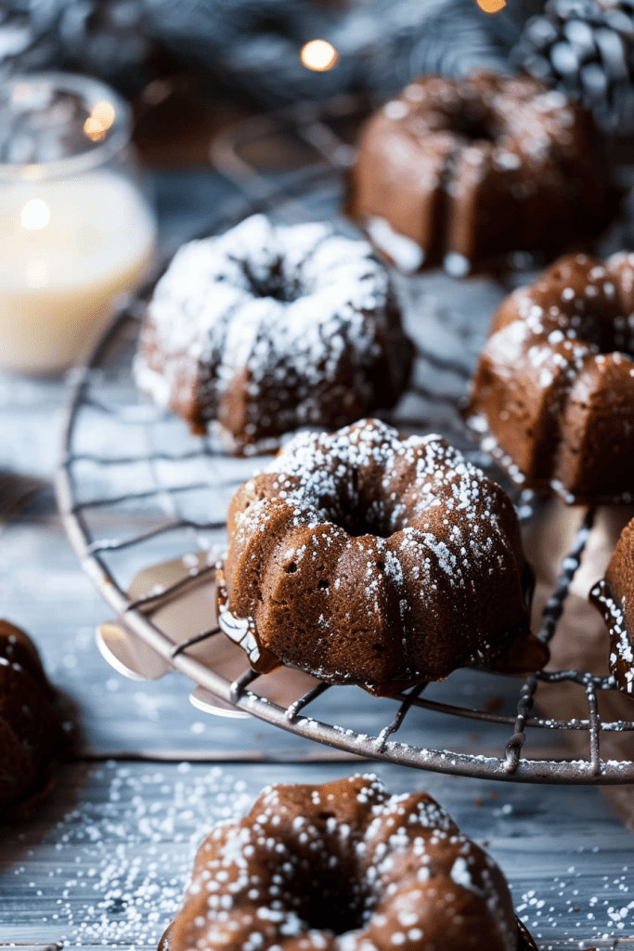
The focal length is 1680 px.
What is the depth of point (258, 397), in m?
0.591
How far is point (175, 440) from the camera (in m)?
0.626
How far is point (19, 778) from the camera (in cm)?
52.0
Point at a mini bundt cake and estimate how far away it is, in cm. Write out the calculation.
Pixel: (378, 562)
Edges: (229, 537), (531, 591)
Apparent size = sqrt((531 - 229)^2 + (591 - 537)^2) = 307 px
Real size ≈ 9.2 cm
Depth = focal length * real size / apparent size = 1680 * 9.2 / 307 = 50.3 cm
